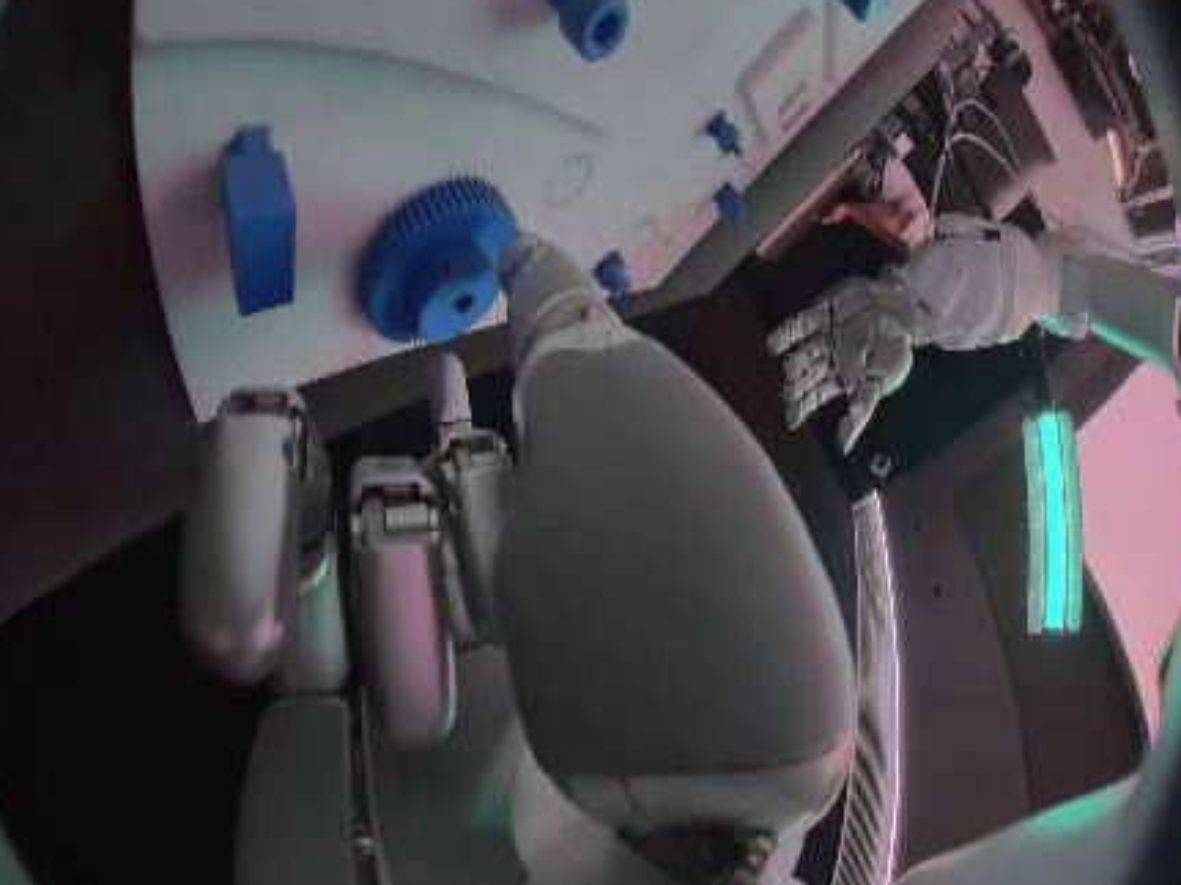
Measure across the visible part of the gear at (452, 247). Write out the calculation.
Actual size ≈ 5.8 cm
Endpoints: (374, 327), (503, 197)
Size in pixels = √((503 - 374)² + (327 - 197)²) = 183 px
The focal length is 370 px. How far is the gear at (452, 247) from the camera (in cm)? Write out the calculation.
Depth = focal length · actual size / size in pixels = 370 · 5.8 / 183 = 11.7 cm
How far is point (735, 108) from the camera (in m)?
0.17
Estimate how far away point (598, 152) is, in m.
0.14
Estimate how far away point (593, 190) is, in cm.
16.5
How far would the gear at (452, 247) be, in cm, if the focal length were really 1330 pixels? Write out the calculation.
Depth = focal length · actual size / size in pixels = 1330 · 5.8 / 183 = 42.2 cm
